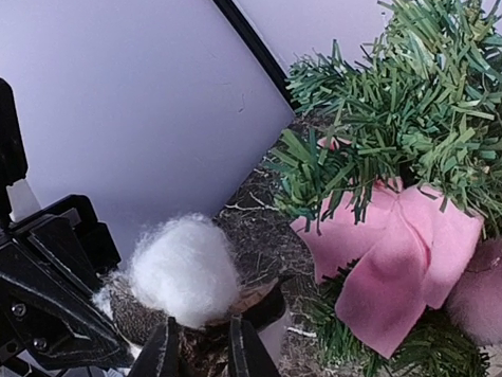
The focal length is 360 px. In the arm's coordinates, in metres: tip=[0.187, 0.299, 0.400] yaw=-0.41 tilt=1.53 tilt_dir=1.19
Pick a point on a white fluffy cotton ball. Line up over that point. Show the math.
White fluffy cotton ball: pixel (182, 272)
Spot straight below the gripper: (203, 336)
Error right in the image ~ 0.002 m
Error up in the image ~ 0.015 m
Image right, in the arm's axes = (cos(yaw), sin(yaw)) = (cos(-0.41), sin(-0.41)) = (0.917, -0.399)
Image up, in the arm's axes = (-sin(yaw), cos(yaw)) = (0.399, 0.917)
Move = error right * image right + error up * image up = 0.002 * (0.917, -0.399) + 0.015 * (0.399, 0.917) = (0.008, 0.013) m
Target = tip + move = (0.187, 0.299) + (0.008, 0.013) = (0.195, 0.312) m
Distance to move = sqrt(0.008**2 + 0.013**2) = 0.015 m
Lined up before moving (within 0.02 m)? 0.015 < 0.02, so yes
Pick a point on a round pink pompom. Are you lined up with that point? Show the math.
Round pink pompom: pixel (499, 300)
Spot straight below the gripper: (203, 336)
Error right in the image ~ 0.095 m
Error up in the image ~ 0.013 m
Image right, in the arm's axes = (cos(yaw), sin(yaw)) = (cos(-0.41), sin(-0.41)) = (0.917, -0.399)
Image up, in the arm's axes = (-sin(yaw), cos(yaw)) = (0.399, 0.917)
Move = error right * image right + error up * image up = 0.095 * (0.917, -0.399) + 0.013 * (0.399, 0.917) = (0.092, -0.026) m
Target = tip + move = (0.187, 0.299) + (0.092, -0.026) = (0.279, 0.273) m
Distance to move = sqrt(0.092**2 + (-0.026)**2) = 0.096 m
Lined up (within 0.02 m)? 0.096 >= 0.02, so no
